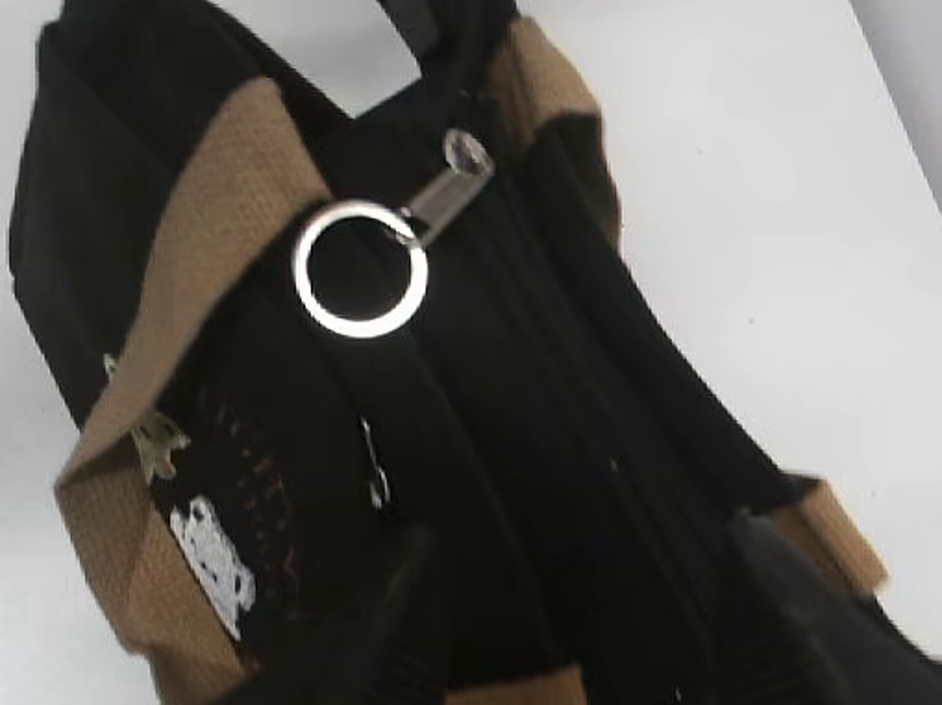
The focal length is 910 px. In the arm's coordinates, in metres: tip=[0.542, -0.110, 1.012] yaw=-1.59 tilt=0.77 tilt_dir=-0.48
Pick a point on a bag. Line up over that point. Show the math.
Bag: at (467, 572)
Going straight down, the gripper lands at: (456, 611)
Offset right in the image ≈ 0.003 m
Offset up in the image ≈ 0.008 m
Image right, in the arm's axes = (cos(yaw), sin(yaw)) = (cos(-1.59), sin(-1.59)) = (-0.019, -1.000)
Image up, in the arm's axes = (-sin(yaw), cos(yaw)) = (1.000, -0.019)
Move = offset right * image right + offset up * image up = 0.003 * (-0.019, -1.000) + 0.008 * (1.000, -0.019) = (0.008, -0.003) m
Goal = tip + move = (0.542, -0.110) + (0.008, -0.003) = (0.550, -0.113) m
Length of the move = sqrt(0.008^2 + (-0.003)^2) = 0.009 m
Lined up before moving (within 0.02 m)? 0.009 < 0.02, so yes
